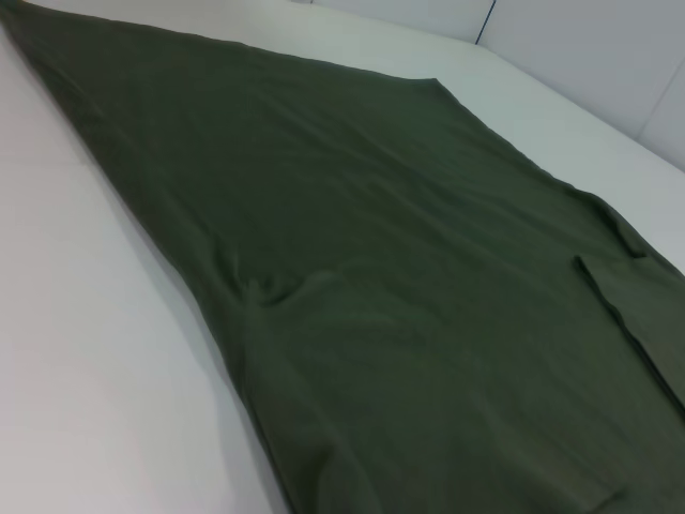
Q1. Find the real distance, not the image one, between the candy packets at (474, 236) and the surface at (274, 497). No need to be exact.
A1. Not in frame.

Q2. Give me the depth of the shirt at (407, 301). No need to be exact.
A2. Approx. 39 cm.

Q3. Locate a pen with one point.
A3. Not in frame.

